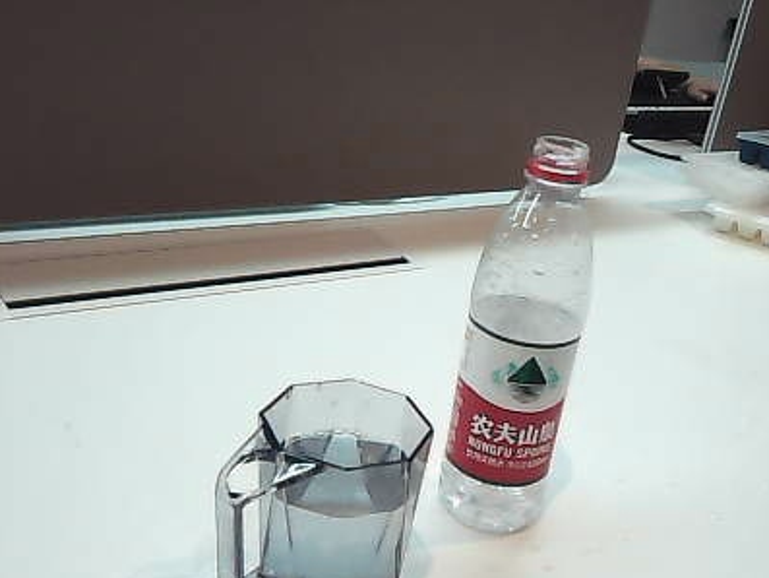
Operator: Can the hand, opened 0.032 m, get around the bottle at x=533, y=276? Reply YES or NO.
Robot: NO
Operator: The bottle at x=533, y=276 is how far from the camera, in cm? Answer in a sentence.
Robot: In camera coordinates, the bottle at x=533, y=276 has a depth of 46 cm.
